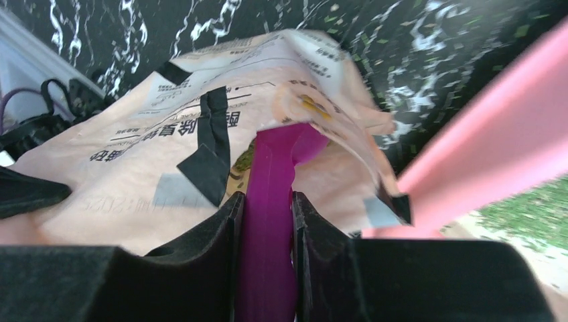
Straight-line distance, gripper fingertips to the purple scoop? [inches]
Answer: 1.1
